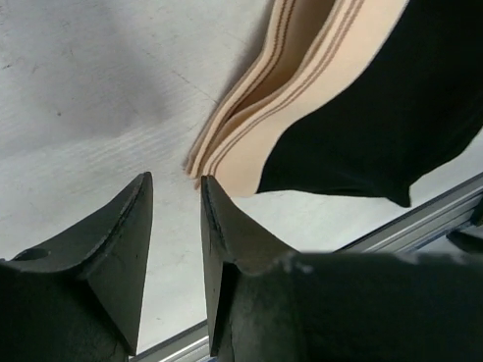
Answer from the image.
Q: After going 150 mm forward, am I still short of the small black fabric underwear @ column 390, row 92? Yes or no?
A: No.
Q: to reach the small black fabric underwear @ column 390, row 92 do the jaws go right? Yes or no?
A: Yes.
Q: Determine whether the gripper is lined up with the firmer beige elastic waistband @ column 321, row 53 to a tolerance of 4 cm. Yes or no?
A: No.
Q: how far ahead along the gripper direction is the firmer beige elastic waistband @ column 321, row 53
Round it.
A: 4 cm.
